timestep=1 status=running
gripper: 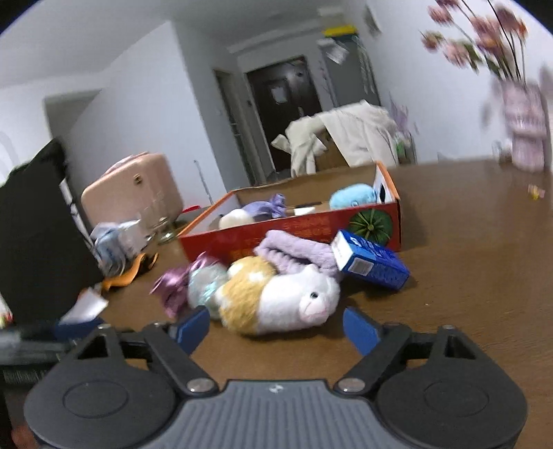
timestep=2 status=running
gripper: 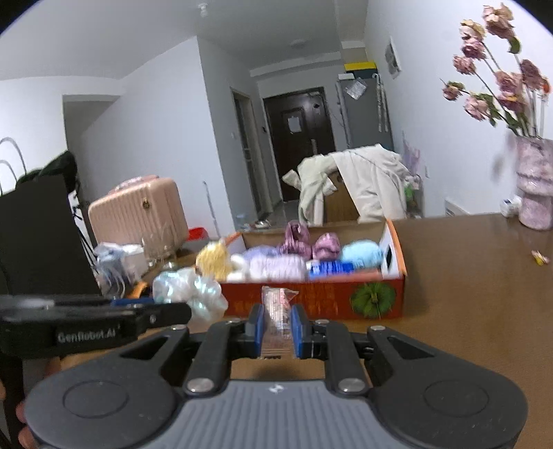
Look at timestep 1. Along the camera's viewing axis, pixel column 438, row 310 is 8 in out.
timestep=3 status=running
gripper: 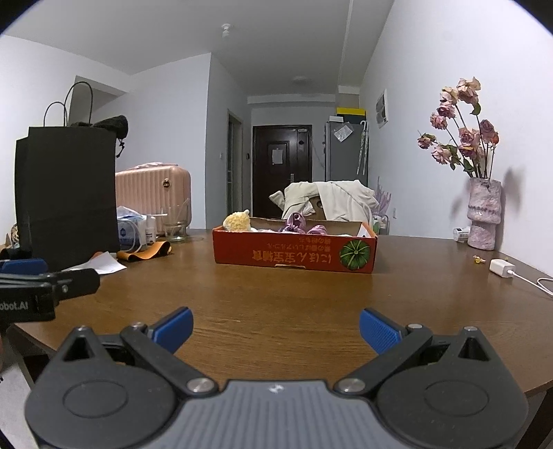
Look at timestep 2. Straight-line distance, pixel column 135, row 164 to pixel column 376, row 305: 141 in.
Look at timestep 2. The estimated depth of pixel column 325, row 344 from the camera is 4 in.
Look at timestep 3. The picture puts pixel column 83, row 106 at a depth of 109 in.
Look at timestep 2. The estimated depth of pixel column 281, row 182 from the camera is 192 in.
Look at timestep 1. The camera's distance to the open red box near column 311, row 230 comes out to 12 in.
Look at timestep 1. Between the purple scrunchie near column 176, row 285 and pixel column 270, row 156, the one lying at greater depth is pixel column 270, row 156.
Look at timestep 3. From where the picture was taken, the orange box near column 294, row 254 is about 19 in away.
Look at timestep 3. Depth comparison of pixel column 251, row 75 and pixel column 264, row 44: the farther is pixel column 251, row 75.
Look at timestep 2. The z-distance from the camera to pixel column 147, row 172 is 117 in.
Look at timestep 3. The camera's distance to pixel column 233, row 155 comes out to 161 in.
